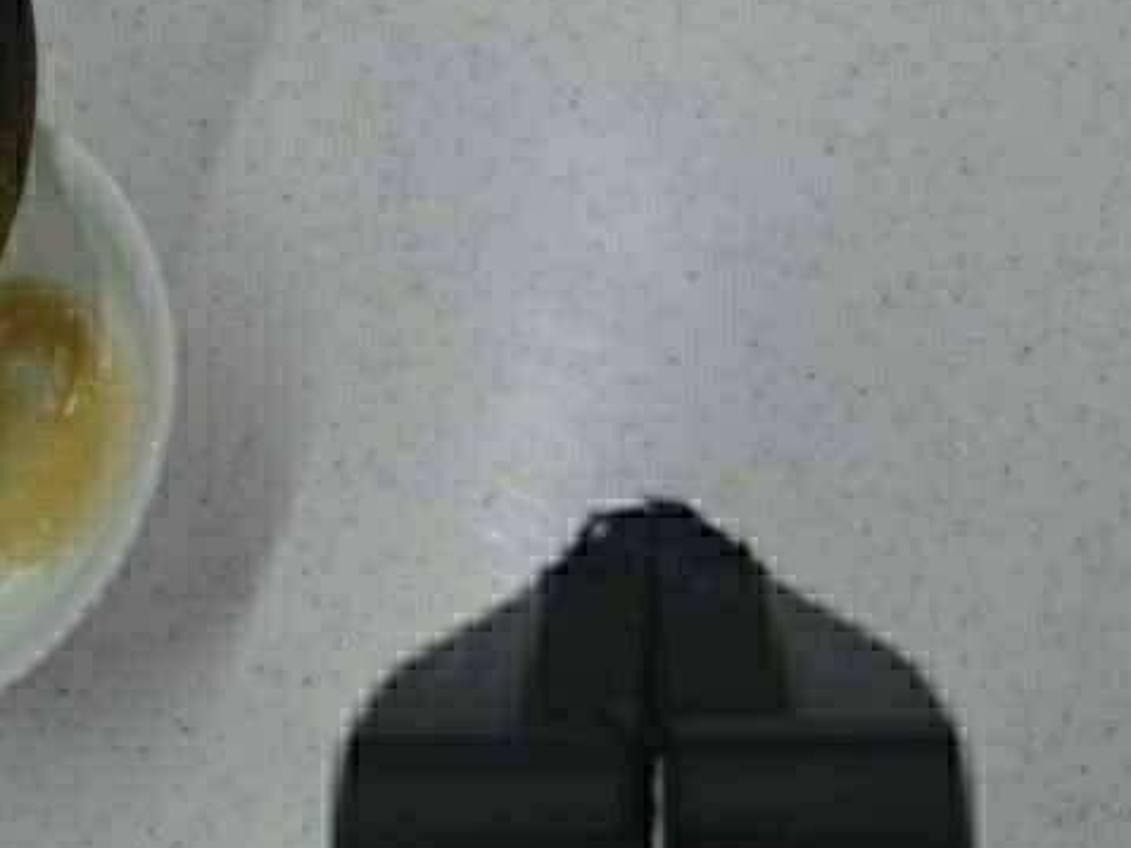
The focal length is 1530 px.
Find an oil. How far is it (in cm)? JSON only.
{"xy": [34, 450], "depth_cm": 35.5}
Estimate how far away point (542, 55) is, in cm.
37.6
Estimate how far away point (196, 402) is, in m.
0.374
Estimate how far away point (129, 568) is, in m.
0.370
